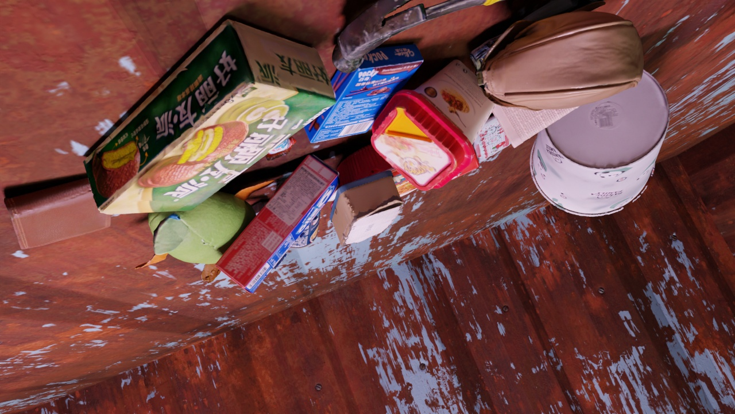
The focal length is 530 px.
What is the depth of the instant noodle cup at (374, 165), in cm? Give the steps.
Opposite edges: (355, 151), (403, 195)
Real size ≈ 10.6 cm
Size in pixels = sqrt((403 - 355)^2 + (195 - 151)^2) = 65 px
Distance from the camera = focal length * real size / size in pixels = 530 * 10.6 / 65 = 86.4 cm
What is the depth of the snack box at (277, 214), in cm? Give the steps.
Opposite edges: (328, 166), (232, 280)
Real size ≈ 21.2 cm
Size in pixels = sqrt((328 - 232)^2 + (280 - 166)^2) = 149 px
Distance from the camera = focal length * real size / size in pixels = 530 * 21.2 / 149 = 75.4 cm
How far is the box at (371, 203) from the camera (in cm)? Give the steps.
Opposite edges: (331, 221), (400, 196)
Real size ≈ 11.0 cm
Size in pixels = sqrt((400 - 331)^2 + (221 - 196)^2) = 73 px
Distance from the camera = focal length * real size / size in pixels = 530 * 11.0 / 73 = 79.9 cm
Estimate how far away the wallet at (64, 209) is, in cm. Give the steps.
Opposite edges: (18, 241), (111, 216)
Real size ≈ 10.8 cm
Size in pixels = sqrt((111 - 18)^2 + (241 - 216)^2) = 96 px
Distance from the camera = focal length * real size / size in pixels = 530 * 10.8 / 96 = 59.6 cm
